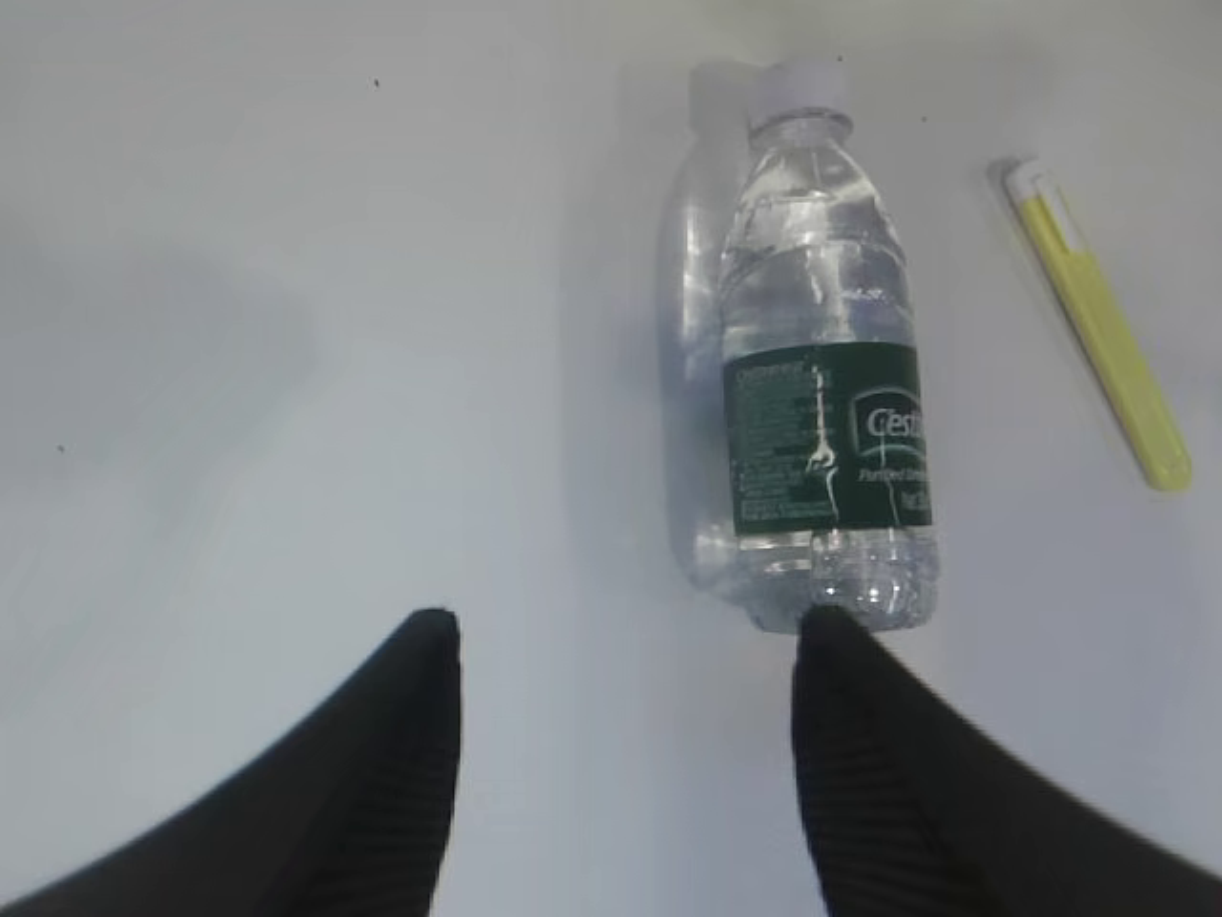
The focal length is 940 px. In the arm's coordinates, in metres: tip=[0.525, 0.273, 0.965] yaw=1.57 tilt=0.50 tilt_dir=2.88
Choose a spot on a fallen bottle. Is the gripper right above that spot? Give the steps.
Fallen bottle: pixel (821, 383)
Spot straight below the gripper: (539, 586)
Error right in the image: about 0.076 m
Error up in the image: about 0.060 m
Image right, in the arm's axes = (cos(yaw), sin(yaw)) = (cos(1.57), sin(1.57)) = (0.001, 1.000)
Image up, in the arm's axes = (-sin(yaw), cos(yaw)) = (-1.000, 0.001)
Move = error right * image right + error up * image up = 0.076 * (0.001, 1.000) + 0.060 * (-1.000, 0.001) = (-0.060, 0.076) m
New position = tip + move = (0.525, 0.273) + (-0.060, 0.076) = (0.465, 0.349) m
Distance to move = sqrt((-0.060)^2 + 0.076^2) = 0.097 m
Lined up (within 0.02 m)? 0.097 >= 0.02, so no
